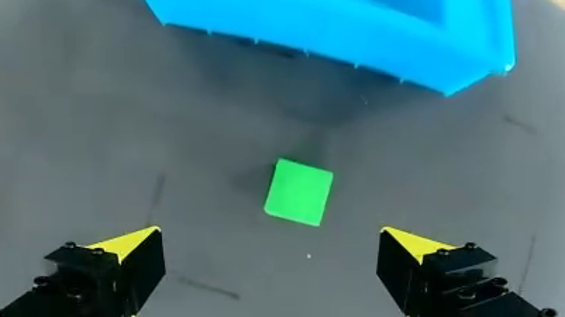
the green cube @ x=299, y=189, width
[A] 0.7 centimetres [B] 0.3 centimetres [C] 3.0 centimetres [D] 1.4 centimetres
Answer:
[C] 3.0 centimetres
